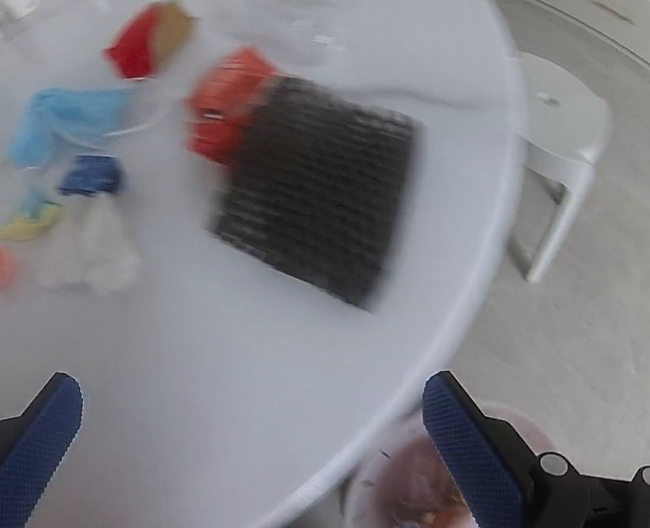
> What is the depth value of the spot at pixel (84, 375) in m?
0.243
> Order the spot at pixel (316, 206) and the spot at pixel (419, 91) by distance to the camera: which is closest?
spot at pixel (316, 206)
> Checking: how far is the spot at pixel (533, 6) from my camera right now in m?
1.492
